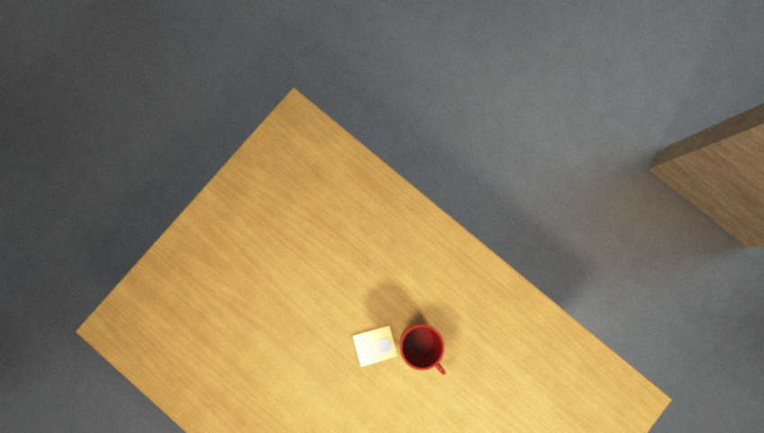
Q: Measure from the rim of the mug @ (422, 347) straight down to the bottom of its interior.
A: 112 millimeters
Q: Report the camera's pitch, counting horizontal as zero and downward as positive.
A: 83°
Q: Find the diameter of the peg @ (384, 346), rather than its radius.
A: 33 millimeters
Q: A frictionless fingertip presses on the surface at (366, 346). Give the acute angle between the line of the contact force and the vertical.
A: 1°
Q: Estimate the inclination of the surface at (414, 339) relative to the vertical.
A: 90°
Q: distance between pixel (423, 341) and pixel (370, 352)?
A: 122 millimeters
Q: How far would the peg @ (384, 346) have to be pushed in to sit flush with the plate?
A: 7 millimeters
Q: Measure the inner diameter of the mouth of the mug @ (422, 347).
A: 81 millimeters
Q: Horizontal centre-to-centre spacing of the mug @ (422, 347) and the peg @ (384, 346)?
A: 77 millimeters
